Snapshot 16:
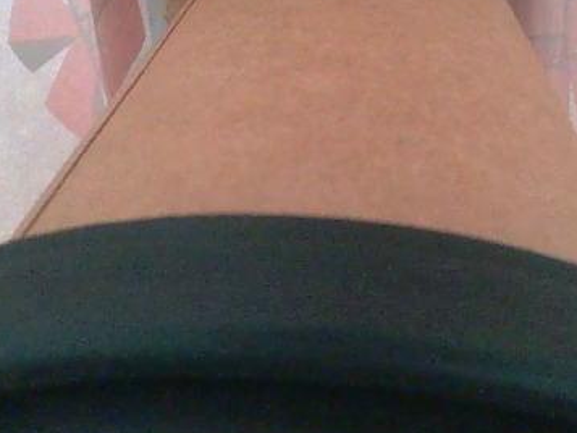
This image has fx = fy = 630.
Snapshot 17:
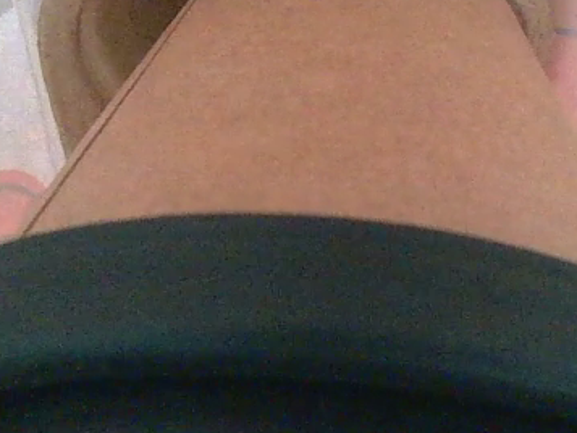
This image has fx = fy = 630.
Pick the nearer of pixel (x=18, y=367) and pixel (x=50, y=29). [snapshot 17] Pixel (x=18, y=367).
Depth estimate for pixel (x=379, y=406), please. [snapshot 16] ~0.051 m.
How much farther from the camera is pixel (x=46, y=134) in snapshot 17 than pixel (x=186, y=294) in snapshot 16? 0.146 m.
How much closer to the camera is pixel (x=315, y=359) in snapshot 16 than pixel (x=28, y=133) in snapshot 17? 0.148 m.
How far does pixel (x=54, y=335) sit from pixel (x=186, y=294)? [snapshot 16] ~0.011 m.
